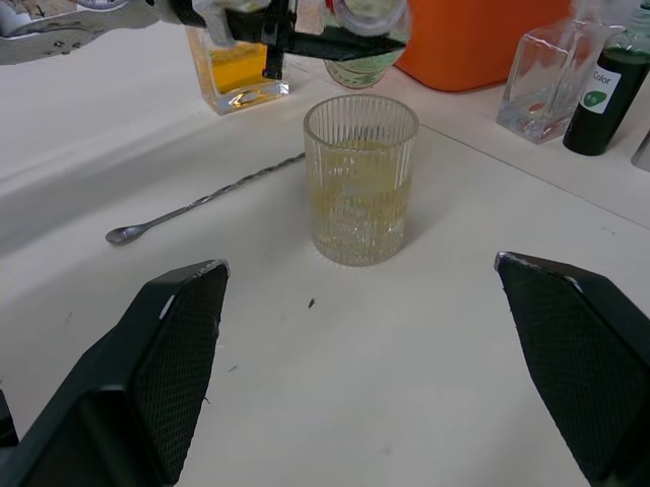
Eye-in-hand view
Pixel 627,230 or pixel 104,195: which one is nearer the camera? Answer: Pixel 627,230 is closer to the camera.
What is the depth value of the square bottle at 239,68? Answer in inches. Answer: 16.5in or so.
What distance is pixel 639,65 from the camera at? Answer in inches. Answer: That's 12.4in.
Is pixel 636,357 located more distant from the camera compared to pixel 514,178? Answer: No
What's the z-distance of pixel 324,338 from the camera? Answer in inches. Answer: Around 9.3in.
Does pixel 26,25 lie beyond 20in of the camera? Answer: No
